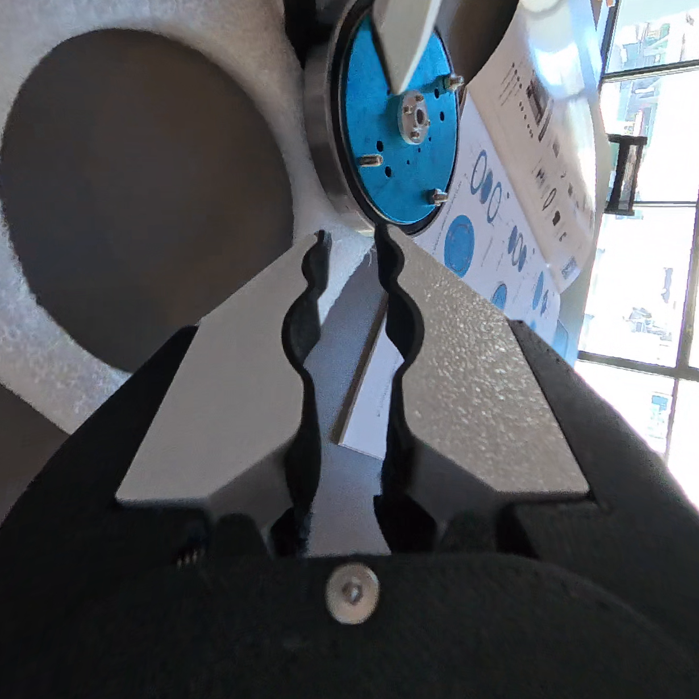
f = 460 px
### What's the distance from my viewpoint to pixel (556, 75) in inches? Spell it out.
Thirteen inches.

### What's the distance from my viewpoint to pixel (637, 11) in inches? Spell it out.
One hundred forty-one inches.

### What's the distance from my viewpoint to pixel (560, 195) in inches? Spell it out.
Fourteen inches.

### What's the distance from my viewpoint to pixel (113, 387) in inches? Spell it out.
Five inches.

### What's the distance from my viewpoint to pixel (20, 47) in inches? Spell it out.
Three inches.

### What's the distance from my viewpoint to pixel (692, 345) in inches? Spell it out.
One hundred seventeen inches.

